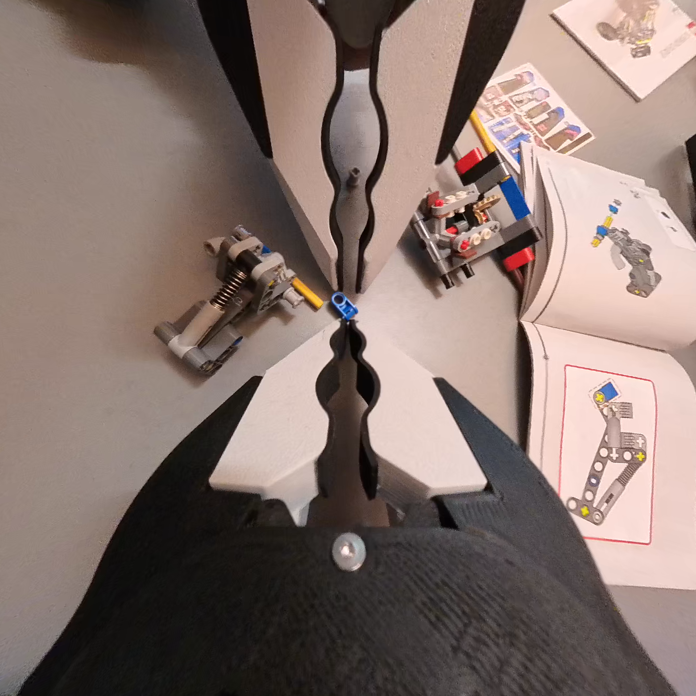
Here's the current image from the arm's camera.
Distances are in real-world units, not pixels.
The segment joining the point at (319, 553) and the point at (412, 98) has a length of thirteen centimetres.
For the point at (123, 161) versus the point at (319, 553), closer to the camera is the point at (319, 553).
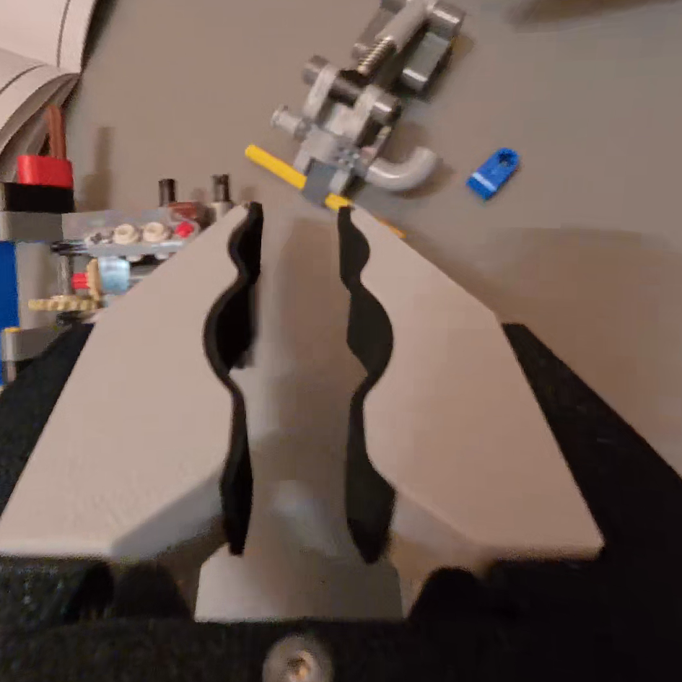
The segment joining the point at (201, 463) and the point at (390, 580) has a length of eleven centimetres.
For the point at (159, 366) versus the point at (45, 295), closer to the camera is the point at (159, 366).
